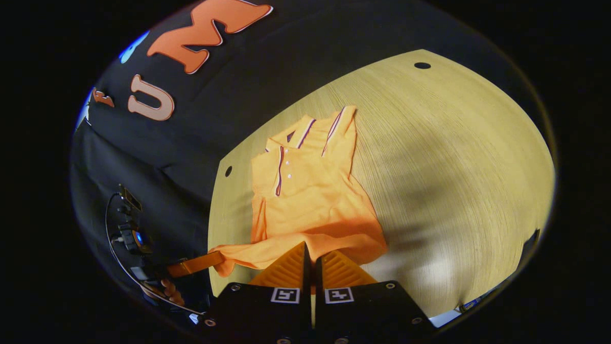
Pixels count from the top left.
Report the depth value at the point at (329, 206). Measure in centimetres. 27 cm
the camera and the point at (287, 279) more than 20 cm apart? no
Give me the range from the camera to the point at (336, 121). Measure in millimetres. 343 mm
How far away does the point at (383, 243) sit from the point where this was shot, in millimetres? 191 mm
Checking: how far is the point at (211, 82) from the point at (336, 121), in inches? 18 in
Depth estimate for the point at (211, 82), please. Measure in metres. 0.41 m
